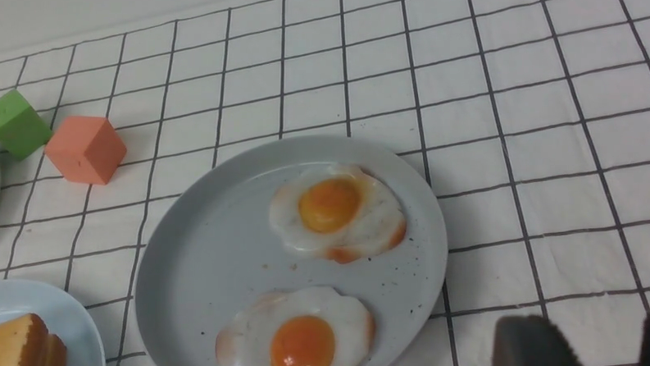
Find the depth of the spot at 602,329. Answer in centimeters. 37.2 centimeters.
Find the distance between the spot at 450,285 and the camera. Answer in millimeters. 410 millimeters.
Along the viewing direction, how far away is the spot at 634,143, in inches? 17.3 inches.
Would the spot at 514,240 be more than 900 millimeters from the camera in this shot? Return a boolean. False
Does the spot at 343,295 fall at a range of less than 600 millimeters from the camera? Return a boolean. True
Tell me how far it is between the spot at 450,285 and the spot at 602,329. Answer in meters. 0.079 meters.
